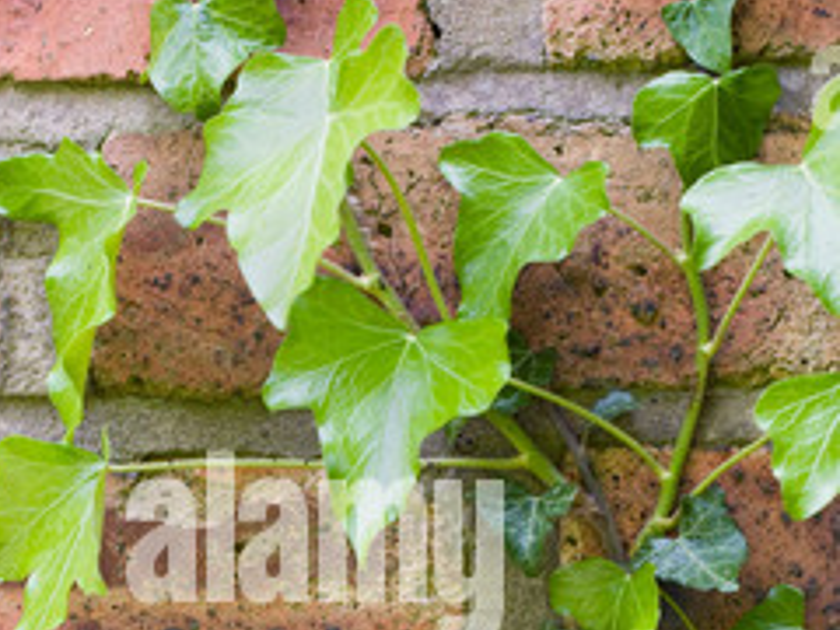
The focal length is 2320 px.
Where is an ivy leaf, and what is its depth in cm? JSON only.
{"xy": [299, 152], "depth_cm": 49.4}
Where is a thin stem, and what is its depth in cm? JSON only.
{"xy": [411, 232], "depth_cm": 53.6}
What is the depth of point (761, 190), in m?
0.50
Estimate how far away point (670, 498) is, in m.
0.56
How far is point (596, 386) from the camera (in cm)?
58.4
